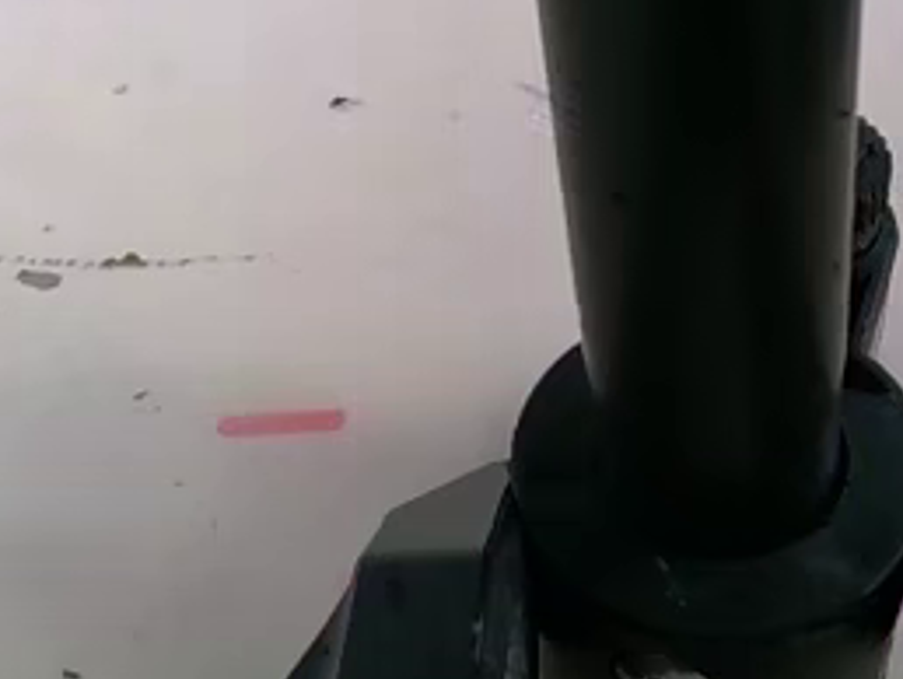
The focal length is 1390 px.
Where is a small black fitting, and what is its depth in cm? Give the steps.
Location: (701, 677)
Endpoints: (529, 574), (896, 588)
Size in the image = √((896 - 529)² + (588 - 574)²) = 367 px
Actual size ≈ 2.2 cm
Distance = focal length × actual size / size in the image = 1390 × 2.2 / 367 = 8.3 cm
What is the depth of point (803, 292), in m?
0.07
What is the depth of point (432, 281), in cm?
13.2
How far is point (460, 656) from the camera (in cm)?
7.0
